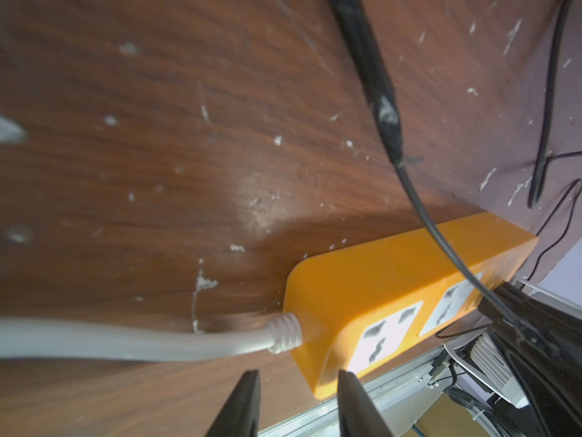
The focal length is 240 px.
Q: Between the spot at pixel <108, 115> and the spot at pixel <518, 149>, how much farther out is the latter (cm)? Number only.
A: 9.4
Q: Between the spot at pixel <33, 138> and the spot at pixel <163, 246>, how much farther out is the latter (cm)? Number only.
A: 2.2
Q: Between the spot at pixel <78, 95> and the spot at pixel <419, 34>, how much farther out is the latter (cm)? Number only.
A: 2.7
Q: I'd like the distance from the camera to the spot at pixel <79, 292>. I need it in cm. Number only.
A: 6.3
